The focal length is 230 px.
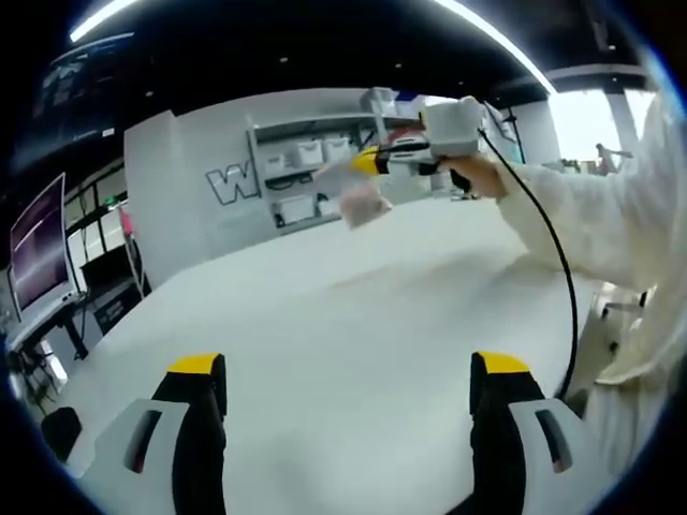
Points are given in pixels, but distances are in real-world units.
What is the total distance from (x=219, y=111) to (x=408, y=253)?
3.093m

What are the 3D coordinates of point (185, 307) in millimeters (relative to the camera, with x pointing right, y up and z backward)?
(-353, -108, -394)

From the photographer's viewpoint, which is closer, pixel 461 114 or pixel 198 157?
pixel 461 114

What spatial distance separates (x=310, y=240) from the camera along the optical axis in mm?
823

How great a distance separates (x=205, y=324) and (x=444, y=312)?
13.27 inches

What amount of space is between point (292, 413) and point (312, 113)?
3.347m

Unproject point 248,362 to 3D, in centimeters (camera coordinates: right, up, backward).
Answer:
(-10.0, -10.5, -19.7)

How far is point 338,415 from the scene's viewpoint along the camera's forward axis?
0.124 m

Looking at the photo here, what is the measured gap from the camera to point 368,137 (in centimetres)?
291.1

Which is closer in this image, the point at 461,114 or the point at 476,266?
the point at 461,114

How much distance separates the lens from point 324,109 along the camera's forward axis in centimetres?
273.8

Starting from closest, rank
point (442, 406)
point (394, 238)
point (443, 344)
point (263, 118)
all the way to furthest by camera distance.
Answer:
point (442, 406)
point (443, 344)
point (394, 238)
point (263, 118)

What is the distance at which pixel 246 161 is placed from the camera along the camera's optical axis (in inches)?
96.43

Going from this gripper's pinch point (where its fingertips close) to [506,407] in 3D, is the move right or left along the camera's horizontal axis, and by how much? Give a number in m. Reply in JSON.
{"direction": "right", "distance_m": 0.053}

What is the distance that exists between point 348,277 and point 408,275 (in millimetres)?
101

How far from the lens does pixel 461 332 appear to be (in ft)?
0.579

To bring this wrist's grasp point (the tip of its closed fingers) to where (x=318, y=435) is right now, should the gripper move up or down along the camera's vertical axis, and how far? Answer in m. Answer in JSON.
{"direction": "down", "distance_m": 0.061}

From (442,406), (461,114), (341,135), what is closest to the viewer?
(442,406)

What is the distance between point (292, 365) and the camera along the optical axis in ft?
0.608

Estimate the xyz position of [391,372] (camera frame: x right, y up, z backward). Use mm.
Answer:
(33, -87, -155)

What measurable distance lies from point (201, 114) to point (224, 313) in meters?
3.048

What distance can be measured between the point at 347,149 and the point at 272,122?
870 millimetres

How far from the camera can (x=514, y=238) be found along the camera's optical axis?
14.04 inches

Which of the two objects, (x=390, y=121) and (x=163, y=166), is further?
(x=390, y=121)

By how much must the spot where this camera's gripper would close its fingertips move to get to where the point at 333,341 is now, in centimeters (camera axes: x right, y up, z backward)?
(-1.2, -3.2, -8.8)

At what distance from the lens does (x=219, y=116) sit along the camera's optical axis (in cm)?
215.0

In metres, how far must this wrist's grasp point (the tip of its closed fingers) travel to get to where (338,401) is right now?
0.052
